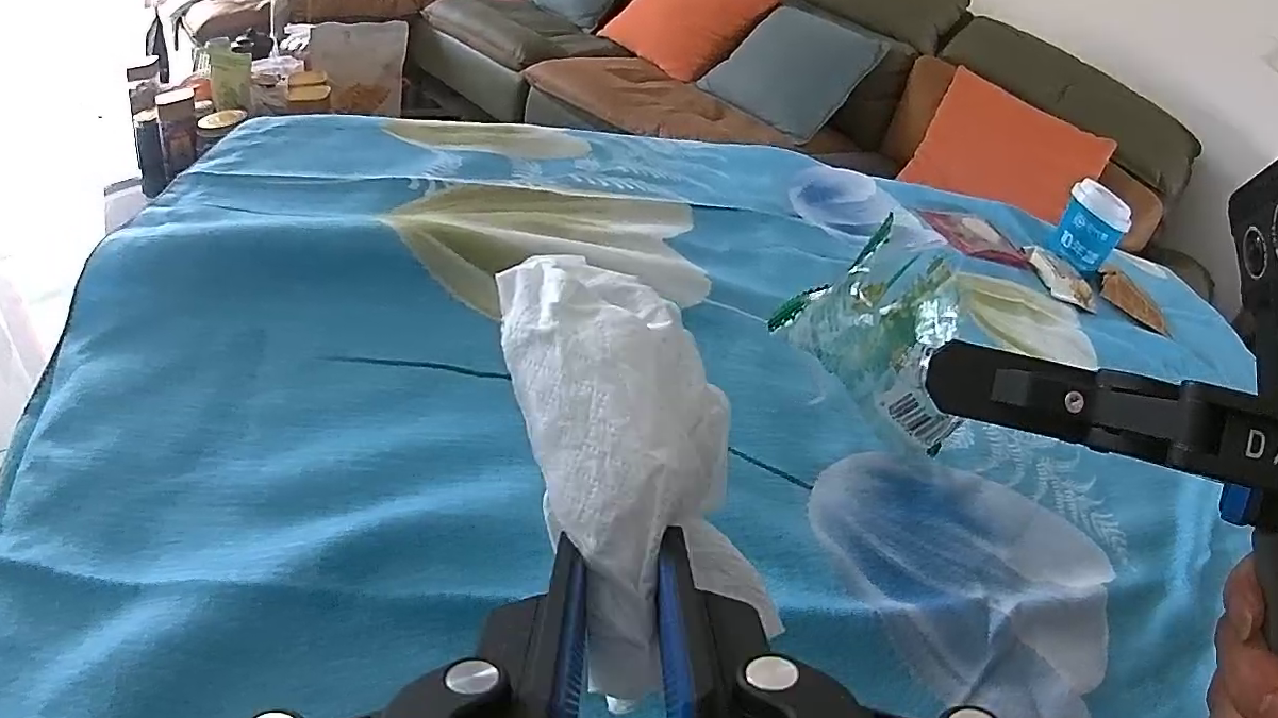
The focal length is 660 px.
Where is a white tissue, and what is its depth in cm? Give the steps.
Pixel: (617, 401)
Edge pixels: (546, 490), (725, 445)
Size in pixels = sqrt((725 - 546)**2 + (490 - 445)**2) = 185 px
True size ~ 3.6 cm
Distance = focal length * true size / size in pixels = 660 * 3.6 / 185 = 12.8 cm
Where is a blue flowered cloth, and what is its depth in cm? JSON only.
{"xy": [268, 487], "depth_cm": 15.2}
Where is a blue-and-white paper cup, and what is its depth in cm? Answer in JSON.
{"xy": [1096, 218], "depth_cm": 38.6}
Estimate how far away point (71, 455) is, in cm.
14.2
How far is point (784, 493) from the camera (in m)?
0.193
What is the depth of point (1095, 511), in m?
0.217
